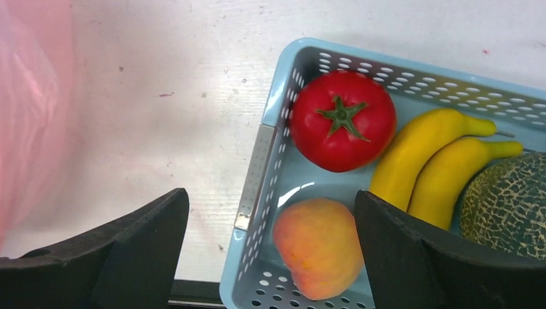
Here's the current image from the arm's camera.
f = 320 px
(1) Point to a blue basket. Answer 'NOT_FOUND' if you can't see it.
Solution: 276,107
(2) Is the point at 504,189 further back in the scene than the point at 67,232? True or false?
Solution: False
(3) Estimate how far the point at 303,151 lies from the point at 303,111 in the physical scene. Answer in cm. Just the number.
Solution: 3.2
